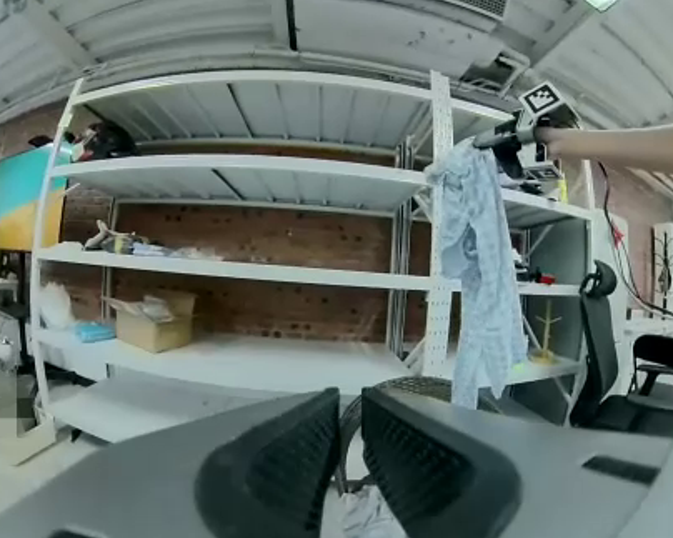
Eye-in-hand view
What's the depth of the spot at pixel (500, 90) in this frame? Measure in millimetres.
1509 mm.

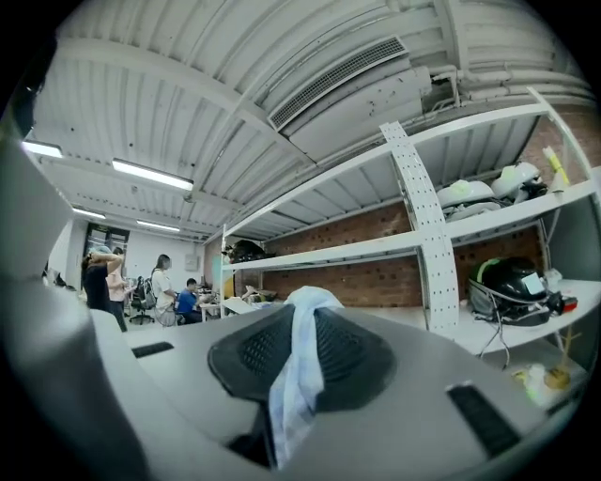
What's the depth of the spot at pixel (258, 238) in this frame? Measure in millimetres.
2005 mm.

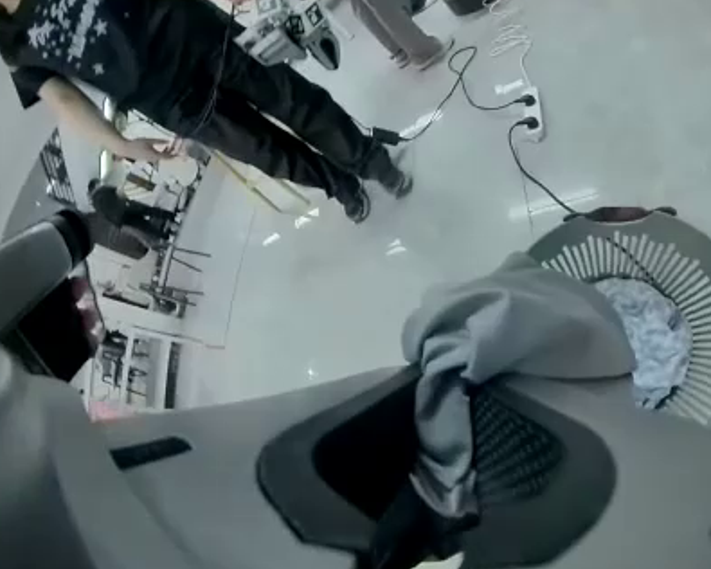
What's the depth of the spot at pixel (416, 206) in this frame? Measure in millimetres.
908 mm.

